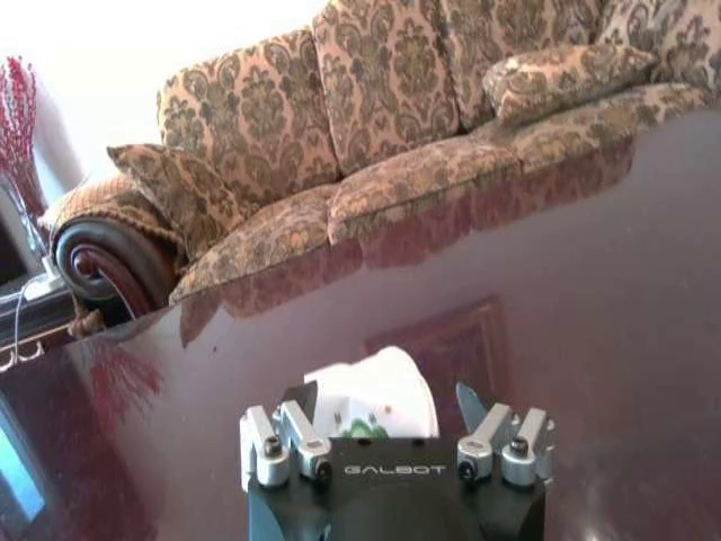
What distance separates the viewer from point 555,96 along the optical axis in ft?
3.645

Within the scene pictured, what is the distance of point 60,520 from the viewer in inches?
13.19

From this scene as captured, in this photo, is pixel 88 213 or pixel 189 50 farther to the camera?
pixel 189 50

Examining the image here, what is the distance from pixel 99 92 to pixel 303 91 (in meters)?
1.117

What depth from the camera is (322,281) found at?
578mm

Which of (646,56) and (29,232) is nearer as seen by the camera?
(646,56)

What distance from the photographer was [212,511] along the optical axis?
0.290m

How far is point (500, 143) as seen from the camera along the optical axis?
45.49 inches

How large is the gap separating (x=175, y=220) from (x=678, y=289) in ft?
4.172

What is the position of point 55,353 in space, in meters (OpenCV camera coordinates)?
(-0.610, 0.111, 0.713)

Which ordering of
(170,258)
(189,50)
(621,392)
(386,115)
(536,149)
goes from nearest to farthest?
(621,392) < (536,149) < (170,258) < (386,115) < (189,50)

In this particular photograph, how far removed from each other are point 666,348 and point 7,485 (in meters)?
0.657

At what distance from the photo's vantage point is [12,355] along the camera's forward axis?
4.274ft

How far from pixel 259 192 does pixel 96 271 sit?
0.642m

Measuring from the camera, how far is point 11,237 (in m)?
2.026

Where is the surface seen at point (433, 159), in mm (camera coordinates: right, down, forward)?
(211, -276, 1138)

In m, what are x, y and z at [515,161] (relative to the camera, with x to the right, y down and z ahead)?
(0.408, -0.237, 0.994)

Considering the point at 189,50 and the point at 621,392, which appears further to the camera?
the point at 189,50

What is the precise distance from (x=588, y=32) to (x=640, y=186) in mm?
1224

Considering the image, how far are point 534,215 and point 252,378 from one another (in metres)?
0.419

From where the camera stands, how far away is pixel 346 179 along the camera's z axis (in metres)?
1.476

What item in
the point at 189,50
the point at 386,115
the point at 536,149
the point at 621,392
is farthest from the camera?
the point at 189,50

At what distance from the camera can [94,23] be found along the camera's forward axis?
173.8 centimetres
